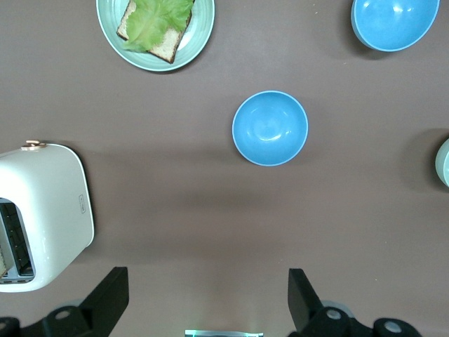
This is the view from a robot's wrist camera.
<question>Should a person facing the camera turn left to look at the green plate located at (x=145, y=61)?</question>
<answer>no</answer>
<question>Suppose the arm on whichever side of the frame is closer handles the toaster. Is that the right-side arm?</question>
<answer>no</answer>
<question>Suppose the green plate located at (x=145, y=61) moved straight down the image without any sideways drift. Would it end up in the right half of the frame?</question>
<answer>no</answer>
